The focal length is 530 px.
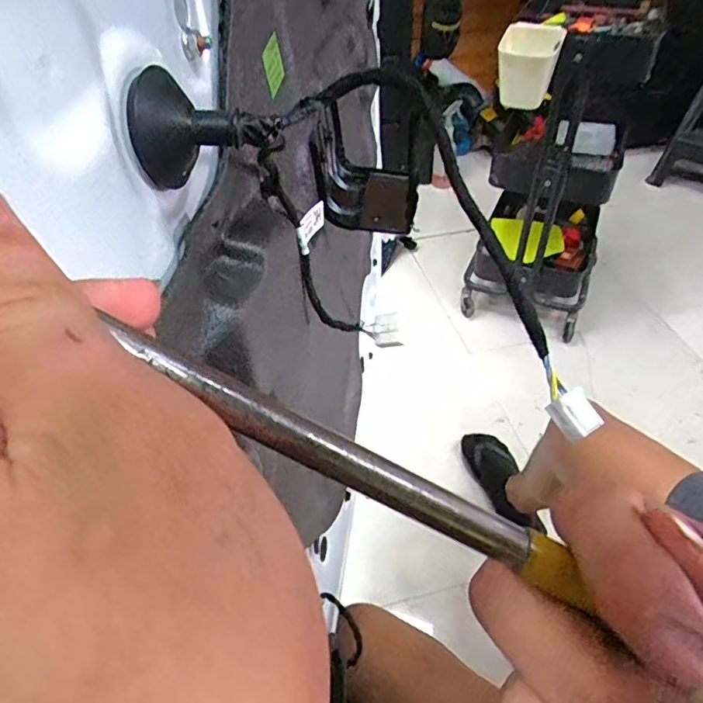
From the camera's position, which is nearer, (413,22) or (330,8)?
(330,8)

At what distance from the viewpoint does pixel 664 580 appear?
106 mm

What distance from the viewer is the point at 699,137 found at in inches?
75.86

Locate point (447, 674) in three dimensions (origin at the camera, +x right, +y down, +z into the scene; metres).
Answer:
(0.111, 0.373, 0.611)

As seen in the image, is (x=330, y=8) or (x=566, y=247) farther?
(x=566, y=247)

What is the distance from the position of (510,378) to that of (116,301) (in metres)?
1.32

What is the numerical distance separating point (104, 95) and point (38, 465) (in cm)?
16.2

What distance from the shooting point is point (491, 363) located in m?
1.38

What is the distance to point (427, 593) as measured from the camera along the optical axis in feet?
3.50

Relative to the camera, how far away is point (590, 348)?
5.021 feet

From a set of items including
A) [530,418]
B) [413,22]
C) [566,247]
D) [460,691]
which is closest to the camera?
[460,691]

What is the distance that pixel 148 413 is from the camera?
0.07 meters

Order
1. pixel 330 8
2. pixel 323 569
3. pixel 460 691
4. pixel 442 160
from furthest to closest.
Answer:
pixel 442 160, pixel 460 691, pixel 323 569, pixel 330 8

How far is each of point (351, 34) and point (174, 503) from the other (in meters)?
0.61

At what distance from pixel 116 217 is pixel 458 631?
3.559ft

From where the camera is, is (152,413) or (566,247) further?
(566,247)

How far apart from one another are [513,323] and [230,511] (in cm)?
159.2

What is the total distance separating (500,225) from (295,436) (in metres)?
1.69

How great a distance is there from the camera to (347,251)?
61.9 centimetres

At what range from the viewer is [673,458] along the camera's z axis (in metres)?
0.64

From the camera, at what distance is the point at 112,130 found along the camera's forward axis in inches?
7.29

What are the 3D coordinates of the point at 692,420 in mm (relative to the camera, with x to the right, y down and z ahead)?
(792, 159, 1230)

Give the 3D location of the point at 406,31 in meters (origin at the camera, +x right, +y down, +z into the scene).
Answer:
(0.199, -1.165, 1.929)
